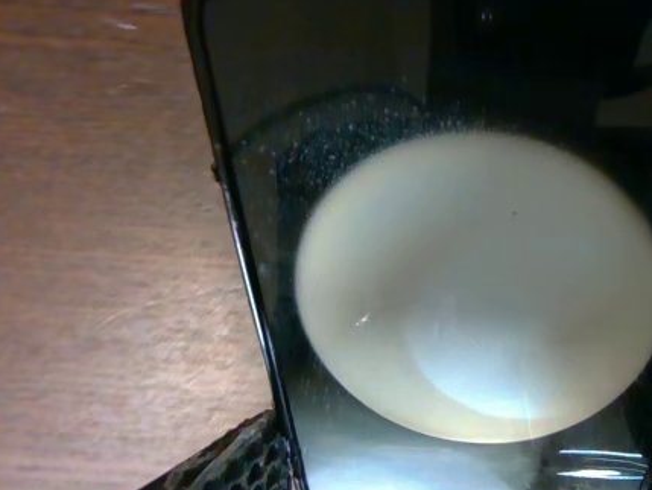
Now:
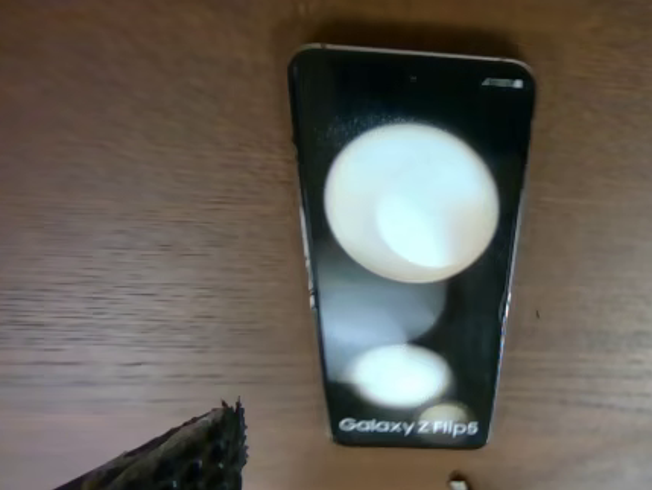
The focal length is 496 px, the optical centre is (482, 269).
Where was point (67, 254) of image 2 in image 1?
out of view
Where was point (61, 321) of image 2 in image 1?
out of view
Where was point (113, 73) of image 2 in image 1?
out of view
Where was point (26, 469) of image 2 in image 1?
out of view
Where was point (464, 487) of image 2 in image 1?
out of view
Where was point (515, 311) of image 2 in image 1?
hidden
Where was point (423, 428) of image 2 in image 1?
out of view
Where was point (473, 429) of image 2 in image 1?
out of view
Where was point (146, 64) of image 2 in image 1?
out of view
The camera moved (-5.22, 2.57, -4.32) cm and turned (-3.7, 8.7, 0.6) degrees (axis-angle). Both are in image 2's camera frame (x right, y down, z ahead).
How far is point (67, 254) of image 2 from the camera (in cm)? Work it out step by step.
Same point in image 1: out of view, so can't triangulate
Depth ≈ 17.5 cm
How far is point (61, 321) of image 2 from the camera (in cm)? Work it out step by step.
Same point in image 1: out of view, so can't triangulate
Depth ≈ 18.9 cm
